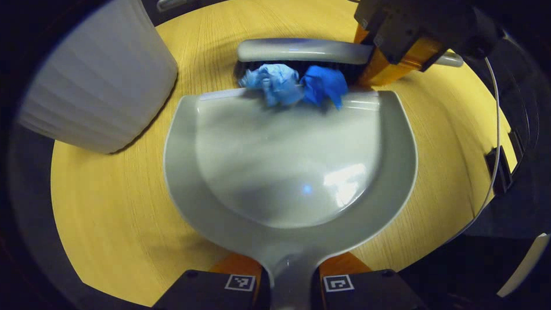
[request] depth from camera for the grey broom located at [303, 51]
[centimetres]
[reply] It's roughly 13.5 centimetres from the lens.
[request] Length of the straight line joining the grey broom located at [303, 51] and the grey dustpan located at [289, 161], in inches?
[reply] Somewhere around 4.3 inches.
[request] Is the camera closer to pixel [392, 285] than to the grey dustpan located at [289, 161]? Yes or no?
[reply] yes
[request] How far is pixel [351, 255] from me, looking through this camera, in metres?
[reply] Roughly 0.094 metres from the viewpoint.
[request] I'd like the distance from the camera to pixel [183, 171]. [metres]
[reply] Maybe 0.140 metres.
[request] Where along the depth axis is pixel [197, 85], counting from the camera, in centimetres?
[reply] Roughly 20.1 centimetres from the viewpoint.
